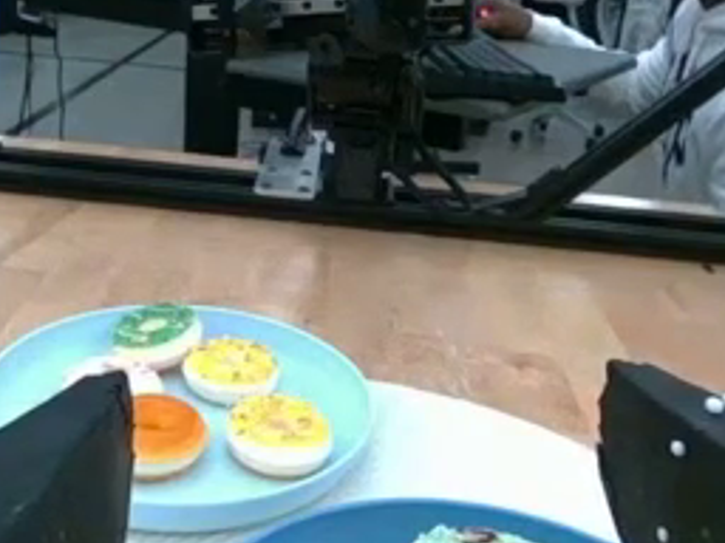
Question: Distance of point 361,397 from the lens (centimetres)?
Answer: 46.1 cm

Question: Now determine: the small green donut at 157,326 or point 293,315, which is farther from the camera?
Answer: point 293,315

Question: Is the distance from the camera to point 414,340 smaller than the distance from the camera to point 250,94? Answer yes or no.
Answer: yes

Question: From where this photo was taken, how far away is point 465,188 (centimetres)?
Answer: 82.5 cm

